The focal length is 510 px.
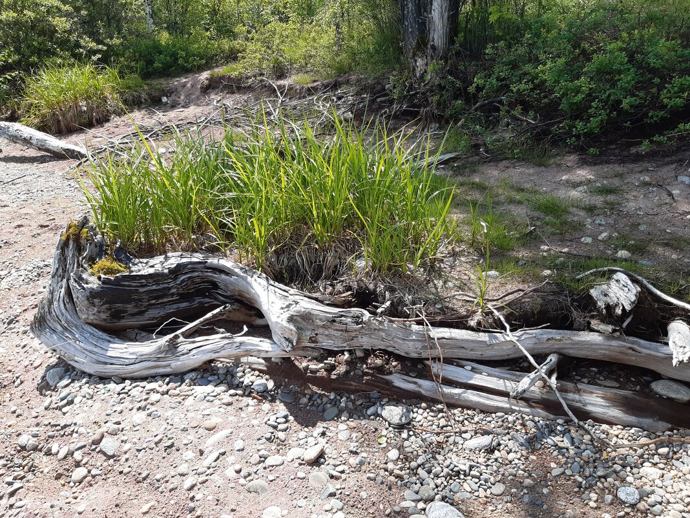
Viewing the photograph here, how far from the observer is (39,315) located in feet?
12.5

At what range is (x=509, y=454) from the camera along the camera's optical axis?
282cm

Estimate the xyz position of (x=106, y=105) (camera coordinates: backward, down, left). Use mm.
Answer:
(-9430, -2814, 4388)

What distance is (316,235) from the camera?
3918mm

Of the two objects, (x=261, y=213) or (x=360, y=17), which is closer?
(x=261, y=213)

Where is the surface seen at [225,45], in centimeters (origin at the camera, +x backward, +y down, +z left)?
(-1131, -470, 263)

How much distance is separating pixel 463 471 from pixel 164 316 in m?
2.42

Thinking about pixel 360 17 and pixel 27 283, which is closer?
pixel 27 283

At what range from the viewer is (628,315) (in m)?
3.22

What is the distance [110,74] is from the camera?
9.92 meters

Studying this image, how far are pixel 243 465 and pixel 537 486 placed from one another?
1.55 metres

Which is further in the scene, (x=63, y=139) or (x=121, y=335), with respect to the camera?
(x=63, y=139)

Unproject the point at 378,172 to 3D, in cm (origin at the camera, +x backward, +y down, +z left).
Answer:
(-395, -67, -26)

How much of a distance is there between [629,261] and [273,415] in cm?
275

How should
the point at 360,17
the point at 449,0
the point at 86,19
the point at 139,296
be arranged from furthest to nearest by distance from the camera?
the point at 86,19 → the point at 360,17 → the point at 449,0 → the point at 139,296

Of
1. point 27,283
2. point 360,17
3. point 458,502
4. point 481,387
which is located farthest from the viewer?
point 360,17

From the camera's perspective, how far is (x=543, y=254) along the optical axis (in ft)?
13.1

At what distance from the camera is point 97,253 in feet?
12.8

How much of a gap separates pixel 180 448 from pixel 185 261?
144cm

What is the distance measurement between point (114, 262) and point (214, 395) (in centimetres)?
132

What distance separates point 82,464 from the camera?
2.91 m

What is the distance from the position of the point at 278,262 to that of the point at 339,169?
86cm

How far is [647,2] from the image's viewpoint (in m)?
6.32
